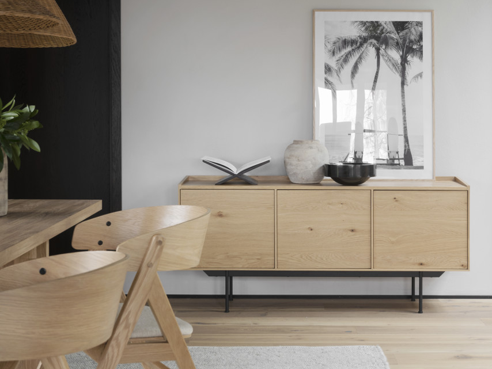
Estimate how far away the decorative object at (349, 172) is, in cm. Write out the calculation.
Opposite edges: (324, 174), (375, 174)
Physical span ~ 28.5 cm
Span in pixels = 375 - 324 = 51 px
Focal length ~ 890 px
Depth = focal length * physical span / span in pixels = 890 * 28.5 / 51 = 497.4 cm
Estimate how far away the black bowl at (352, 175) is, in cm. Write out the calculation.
Opposite edges: (324, 174), (375, 174)
Physical span ~ 28.6 cm
Span in pixels = 375 - 324 = 51 px
Depth = focal length * physical span / span in pixels = 890 * 28.6 / 51 = 499.1 cm
